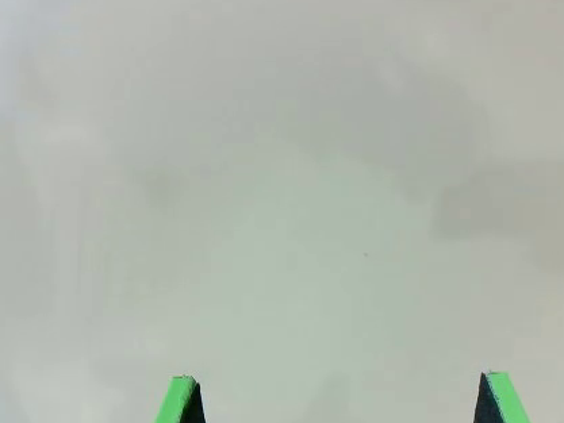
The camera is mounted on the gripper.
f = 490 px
Is it the surface at (42, 19) or the surface at (367, 69) that's closer to the camera? surface at (367, 69)
I want to know how far the surface at (68, 326) is from the camera. In cm, please. 35.5
what is distance of the surface at (181, 153) to the camera
In cm, please. 29.8
Is it the case that the surface at (3, 243) is closer to the camera than the surface at (103, 52)? Answer yes or no. no
Compute the depth of the surface at (403, 338) in camera coordinates. In cm, please. 25.1
